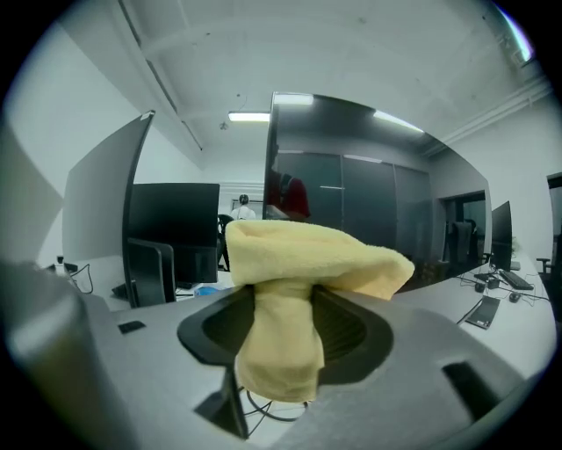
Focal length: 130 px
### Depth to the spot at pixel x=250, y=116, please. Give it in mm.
Close to 1854mm.

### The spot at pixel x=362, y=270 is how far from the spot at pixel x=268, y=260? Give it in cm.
It comes to 6.4cm.

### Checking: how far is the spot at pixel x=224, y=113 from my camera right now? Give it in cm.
Roughly 227.3cm from the viewpoint.

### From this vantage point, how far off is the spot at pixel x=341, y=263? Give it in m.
Its depth is about 0.080m.

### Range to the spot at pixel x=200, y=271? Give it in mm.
433mm from the camera.

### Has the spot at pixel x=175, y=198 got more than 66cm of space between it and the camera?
No

